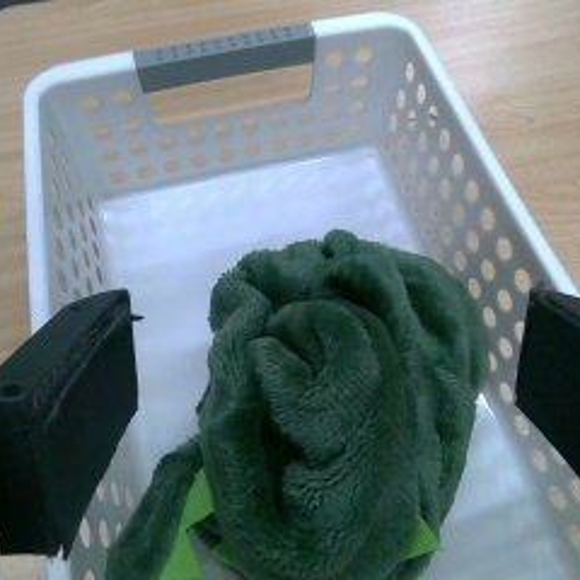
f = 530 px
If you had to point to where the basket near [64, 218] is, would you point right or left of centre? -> left
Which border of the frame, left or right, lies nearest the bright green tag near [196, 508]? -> left
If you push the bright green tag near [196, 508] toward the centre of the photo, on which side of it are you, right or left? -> left
